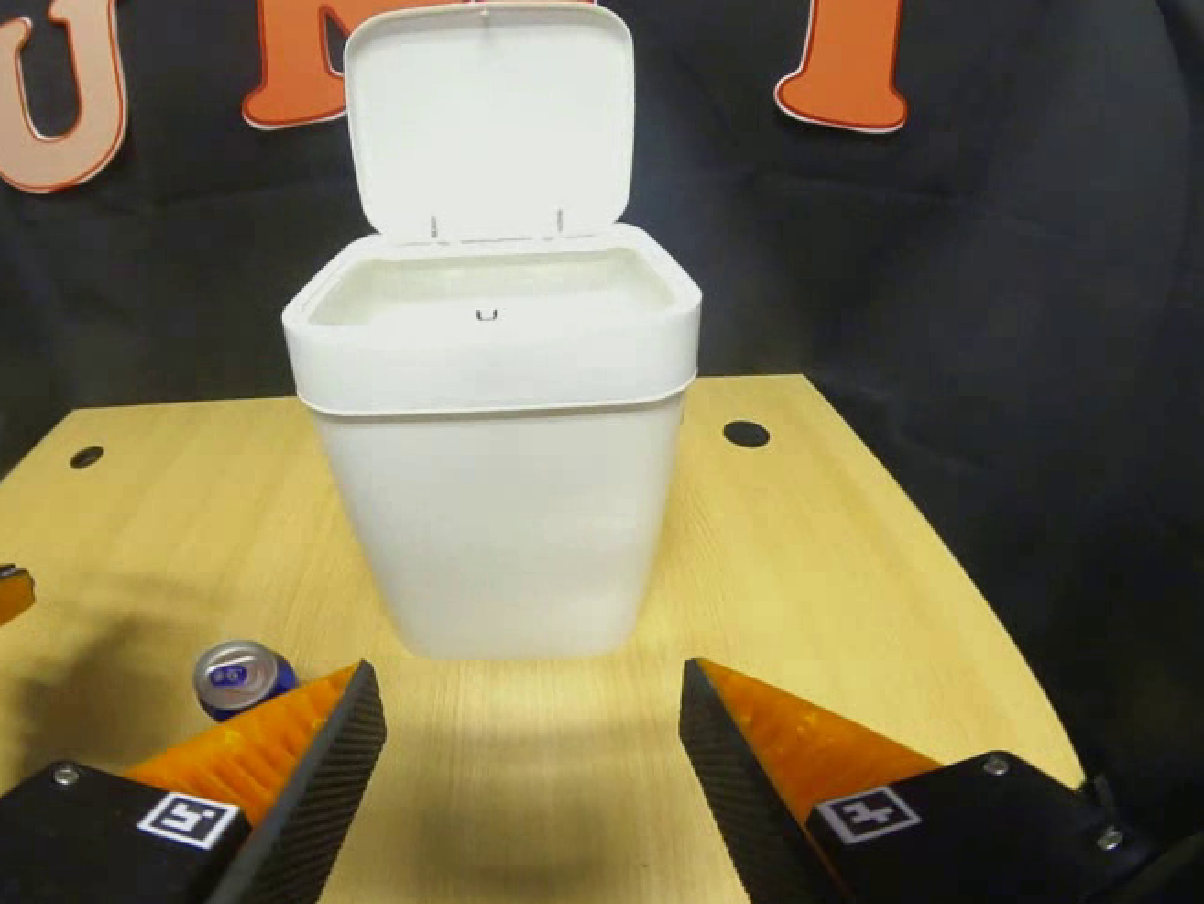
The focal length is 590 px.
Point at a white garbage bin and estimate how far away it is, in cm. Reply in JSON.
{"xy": [490, 334], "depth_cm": 24.0}
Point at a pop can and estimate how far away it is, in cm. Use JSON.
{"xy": [246, 673], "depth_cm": 26.6}
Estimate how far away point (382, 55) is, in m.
0.30
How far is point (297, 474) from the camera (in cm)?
59.1
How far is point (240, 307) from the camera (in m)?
0.60
